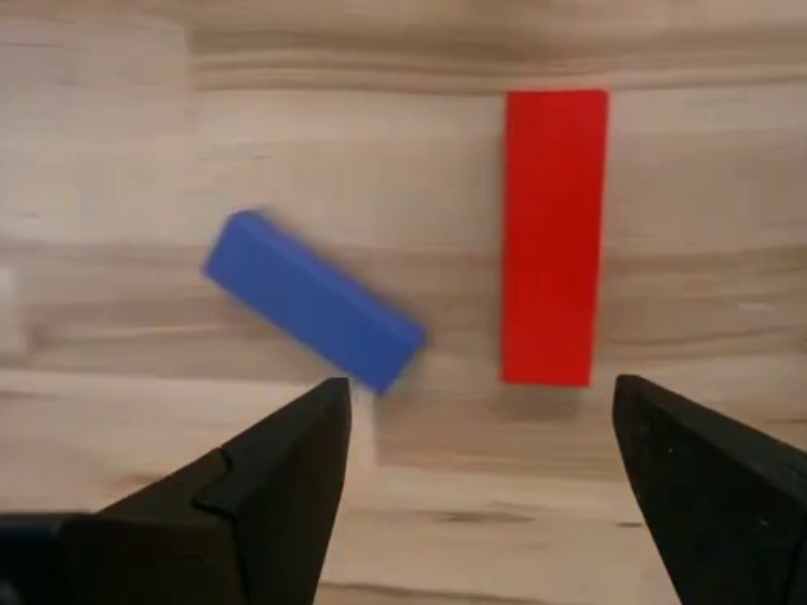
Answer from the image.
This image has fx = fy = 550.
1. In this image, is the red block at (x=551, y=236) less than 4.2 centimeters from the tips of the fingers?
No
